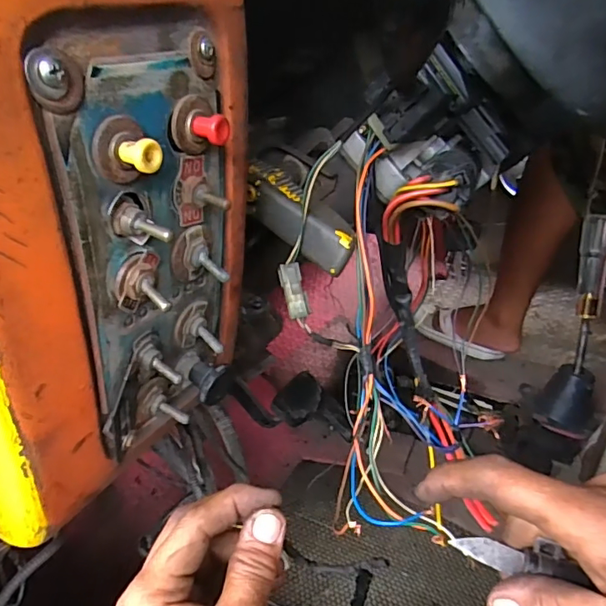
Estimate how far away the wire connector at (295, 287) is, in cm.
31.6
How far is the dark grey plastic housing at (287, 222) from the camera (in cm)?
32.8
